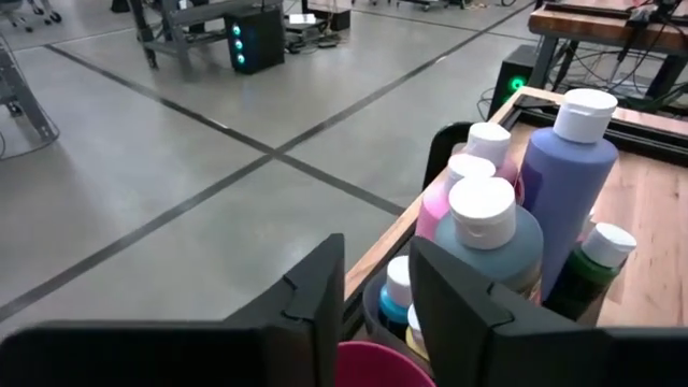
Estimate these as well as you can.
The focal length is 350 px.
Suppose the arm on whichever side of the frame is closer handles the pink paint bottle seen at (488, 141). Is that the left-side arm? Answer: No.
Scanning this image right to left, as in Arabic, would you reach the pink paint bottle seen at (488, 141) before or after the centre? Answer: Before.
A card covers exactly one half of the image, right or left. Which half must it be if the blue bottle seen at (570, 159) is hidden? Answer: Right.
